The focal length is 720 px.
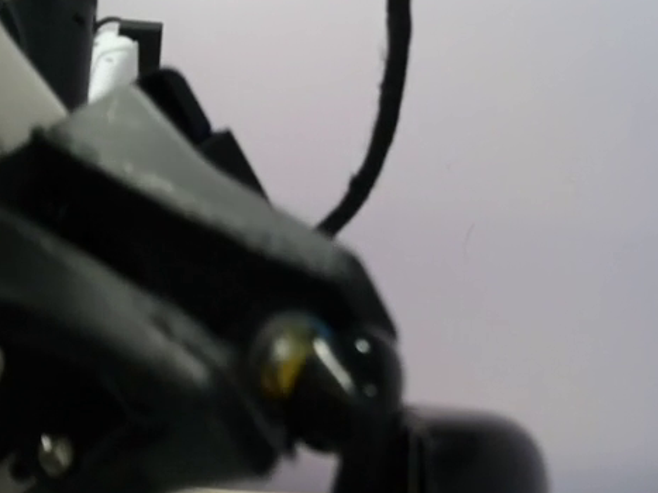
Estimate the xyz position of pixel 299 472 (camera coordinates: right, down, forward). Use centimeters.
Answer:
(-3.3, 26.0, 80.2)

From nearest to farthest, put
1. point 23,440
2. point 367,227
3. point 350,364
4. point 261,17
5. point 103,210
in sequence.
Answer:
1. point 350,364
2. point 103,210
3. point 23,440
4. point 261,17
5. point 367,227

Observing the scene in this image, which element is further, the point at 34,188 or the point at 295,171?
the point at 295,171

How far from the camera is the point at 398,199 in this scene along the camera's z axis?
2.534 ft

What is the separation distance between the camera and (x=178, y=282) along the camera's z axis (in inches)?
3.80

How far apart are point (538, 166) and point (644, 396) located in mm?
325

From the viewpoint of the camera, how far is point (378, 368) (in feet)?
0.261

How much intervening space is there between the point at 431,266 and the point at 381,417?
0.719 metres

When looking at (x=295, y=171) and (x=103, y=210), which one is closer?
(x=103, y=210)

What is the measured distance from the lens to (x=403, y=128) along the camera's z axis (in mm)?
760

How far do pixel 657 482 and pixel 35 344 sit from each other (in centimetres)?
95.4

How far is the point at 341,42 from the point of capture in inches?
29.06

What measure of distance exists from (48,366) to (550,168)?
2.422 feet

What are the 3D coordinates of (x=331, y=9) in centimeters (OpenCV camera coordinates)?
(0.4, -24.7, 73.1)

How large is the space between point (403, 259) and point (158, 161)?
682 millimetres

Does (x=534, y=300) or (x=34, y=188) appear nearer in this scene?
(x=34, y=188)

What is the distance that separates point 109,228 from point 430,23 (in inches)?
27.30

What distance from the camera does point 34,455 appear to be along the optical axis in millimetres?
128

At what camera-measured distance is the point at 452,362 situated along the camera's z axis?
0.809 meters

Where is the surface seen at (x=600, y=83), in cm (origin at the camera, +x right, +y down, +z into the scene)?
(30.5, -18.3, 77.5)

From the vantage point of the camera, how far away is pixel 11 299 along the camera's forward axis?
0.099 meters

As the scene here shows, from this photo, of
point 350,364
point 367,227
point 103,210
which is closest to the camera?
point 350,364

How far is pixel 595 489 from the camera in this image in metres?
0.862
